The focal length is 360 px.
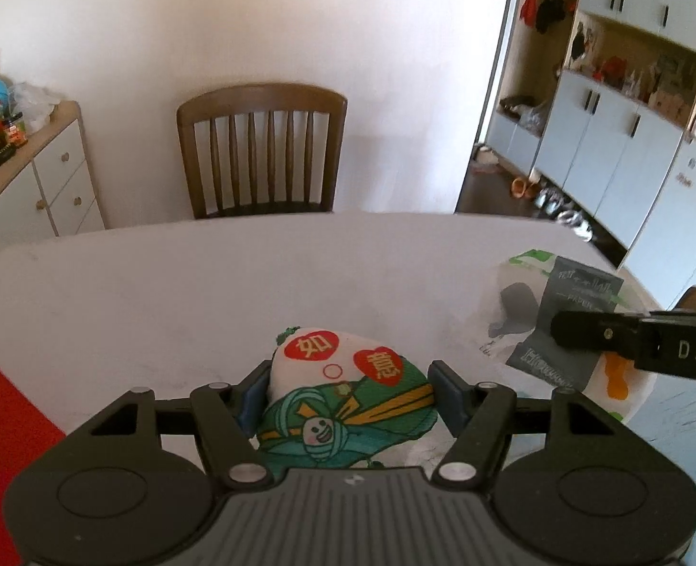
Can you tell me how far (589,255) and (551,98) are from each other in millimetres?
2165

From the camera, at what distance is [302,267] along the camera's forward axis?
1.130 feet

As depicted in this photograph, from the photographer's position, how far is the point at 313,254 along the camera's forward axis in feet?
1.185

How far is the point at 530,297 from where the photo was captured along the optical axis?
0.572ft

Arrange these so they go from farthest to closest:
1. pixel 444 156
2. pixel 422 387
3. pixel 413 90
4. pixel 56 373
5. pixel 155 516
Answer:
pixel 444 156, pixel 413 90, pixel 56 373, pixel 422 387, pixel 155 516

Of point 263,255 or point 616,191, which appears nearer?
point 263,255

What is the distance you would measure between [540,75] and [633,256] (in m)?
1.621

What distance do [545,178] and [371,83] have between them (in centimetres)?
183.2

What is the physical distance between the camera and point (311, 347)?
13.9 centimetres

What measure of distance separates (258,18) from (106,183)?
64.5 cm

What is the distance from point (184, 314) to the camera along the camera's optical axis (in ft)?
0.943

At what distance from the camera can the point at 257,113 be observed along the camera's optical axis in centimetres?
84.7

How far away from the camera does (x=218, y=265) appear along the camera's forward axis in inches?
13.19

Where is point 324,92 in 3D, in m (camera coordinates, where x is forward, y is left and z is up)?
(0.817, 0.062, 0.484)

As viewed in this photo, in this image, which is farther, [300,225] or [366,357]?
[300,225]

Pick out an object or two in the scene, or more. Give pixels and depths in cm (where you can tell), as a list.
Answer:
- white table [165,288]: 30.6 cm
- red box [7,422]
- wooden chair [262,150]: 91.8 cm
- green-and-white pouch [342,393]: 12.4 cm

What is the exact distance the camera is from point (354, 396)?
4.88 inches

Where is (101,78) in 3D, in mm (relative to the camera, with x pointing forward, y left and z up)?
(668, 661, 545)
